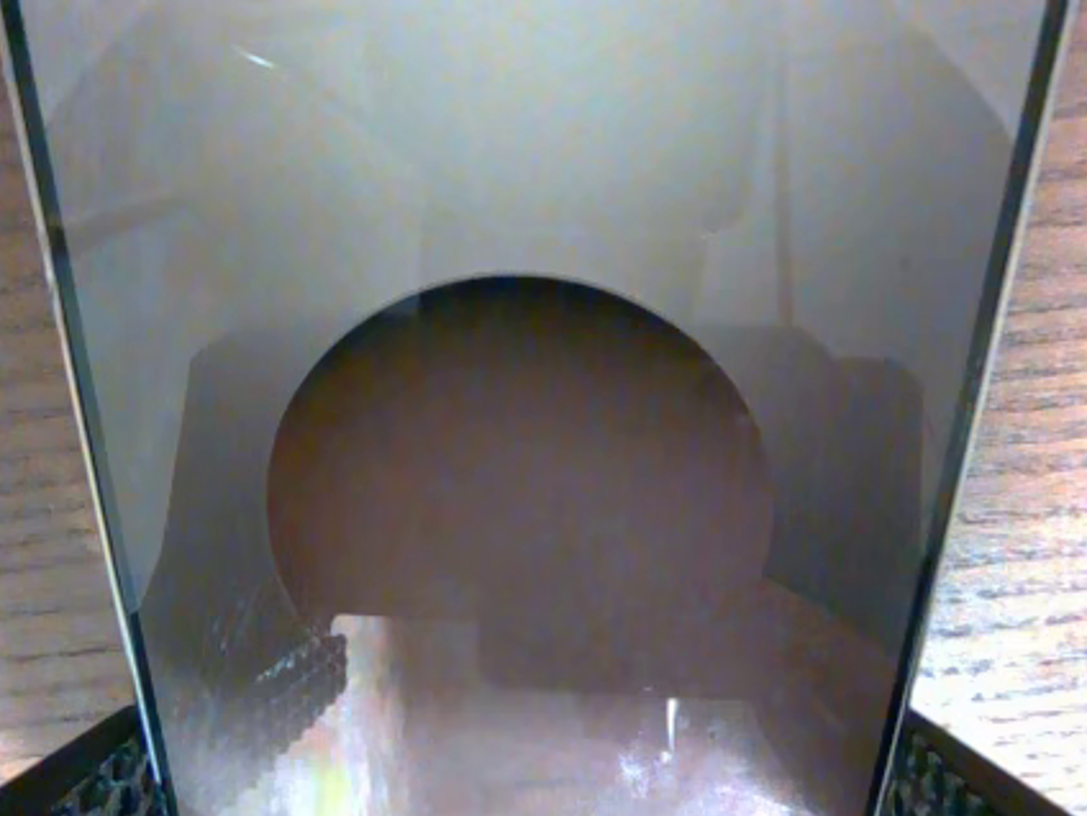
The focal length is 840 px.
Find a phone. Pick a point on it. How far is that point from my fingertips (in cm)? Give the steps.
Where the fingertips would meet: pixel (513, 757), depth ≈ 9.5 cm
Phone: pixel (529, 270), depth ≈ 6.6 cm
Ahead = object depth − fingertip depth = 6.6 − 9.5 = -2.9 cm
Right of the fingertips ≈ 0.2 cm
Down from the fingertips ≈ -4.9 cm
Distance = √(ahead² + right² + down²) = √((-2.9)² + 0.2² + (-4.9)²) = 5.7 cm
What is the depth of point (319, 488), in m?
0.073
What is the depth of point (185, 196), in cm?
6.4
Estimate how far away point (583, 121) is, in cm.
6.1
